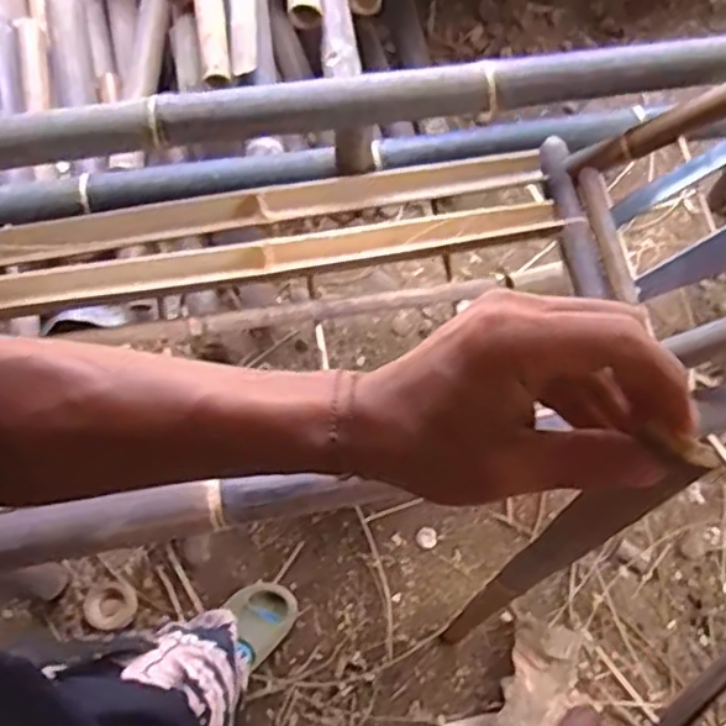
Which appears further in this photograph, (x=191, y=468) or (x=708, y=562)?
(x=708, y=562)

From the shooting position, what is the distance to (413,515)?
1.398 meters

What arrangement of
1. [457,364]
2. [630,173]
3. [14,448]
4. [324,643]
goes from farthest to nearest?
1. [630,173]
2. [324,643]
3. [14,448]
4. [457,364]

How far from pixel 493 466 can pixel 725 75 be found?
45.86 inches

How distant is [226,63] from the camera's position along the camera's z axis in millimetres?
1333

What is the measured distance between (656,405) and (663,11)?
176.0 cm

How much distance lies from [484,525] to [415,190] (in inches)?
23.12

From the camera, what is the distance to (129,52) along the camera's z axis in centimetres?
162.4

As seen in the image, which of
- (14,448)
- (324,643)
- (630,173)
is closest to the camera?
(14,448)

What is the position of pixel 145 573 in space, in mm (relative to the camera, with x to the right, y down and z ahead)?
(-364, 360, 1376)

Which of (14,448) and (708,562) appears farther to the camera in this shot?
(708,562)

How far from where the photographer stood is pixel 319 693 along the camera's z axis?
129.4 centimetres

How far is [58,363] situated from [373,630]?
109.3cm

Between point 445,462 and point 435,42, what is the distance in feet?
5.433

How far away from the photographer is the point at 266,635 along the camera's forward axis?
1308mm

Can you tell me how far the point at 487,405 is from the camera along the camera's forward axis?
279 millimetres

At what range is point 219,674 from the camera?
0.768 meters

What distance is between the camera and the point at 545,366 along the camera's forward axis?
27.2cm

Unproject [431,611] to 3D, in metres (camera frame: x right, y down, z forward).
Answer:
(0.120, 0.427, 1.330)

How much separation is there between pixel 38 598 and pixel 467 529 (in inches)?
28.22

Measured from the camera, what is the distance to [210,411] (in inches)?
12.56

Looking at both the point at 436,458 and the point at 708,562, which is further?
the point at 708,562

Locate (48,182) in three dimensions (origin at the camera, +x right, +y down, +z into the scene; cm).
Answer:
(-48.2, -27.8, 131.4)
